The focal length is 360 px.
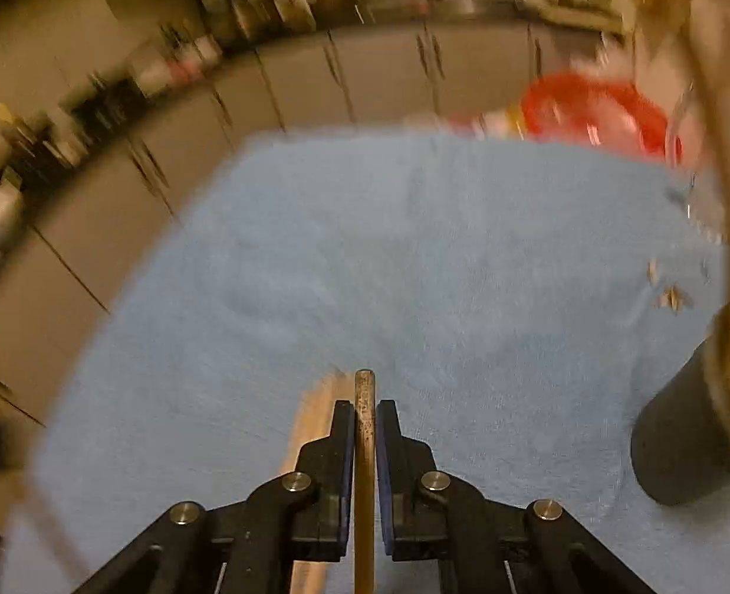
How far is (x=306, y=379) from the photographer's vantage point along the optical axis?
23.5 cm

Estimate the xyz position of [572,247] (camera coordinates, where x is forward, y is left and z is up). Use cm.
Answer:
(26.9, -17.4, 4.4)

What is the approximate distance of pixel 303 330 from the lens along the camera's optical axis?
0.263 m

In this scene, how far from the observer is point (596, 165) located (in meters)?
0.341

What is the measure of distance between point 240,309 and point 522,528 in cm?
26.9

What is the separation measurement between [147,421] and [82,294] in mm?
825

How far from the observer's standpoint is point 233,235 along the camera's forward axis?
361 mm

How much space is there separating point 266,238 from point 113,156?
33.31 inches

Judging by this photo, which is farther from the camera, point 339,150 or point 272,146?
point 272,146

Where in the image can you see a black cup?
[720, 417]

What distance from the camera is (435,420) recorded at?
202 mm

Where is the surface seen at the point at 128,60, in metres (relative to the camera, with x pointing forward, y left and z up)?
(1.135, 1.070, 1.108)

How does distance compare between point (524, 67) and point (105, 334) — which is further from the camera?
point (524, 67)

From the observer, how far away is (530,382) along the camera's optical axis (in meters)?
0.205

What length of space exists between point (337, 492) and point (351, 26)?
1.475m

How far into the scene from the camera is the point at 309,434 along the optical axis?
0.679 ft

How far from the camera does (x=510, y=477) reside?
0.171 metres

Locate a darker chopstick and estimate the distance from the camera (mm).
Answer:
(365, 459), 101 mm

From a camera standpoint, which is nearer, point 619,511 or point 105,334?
point 619,511
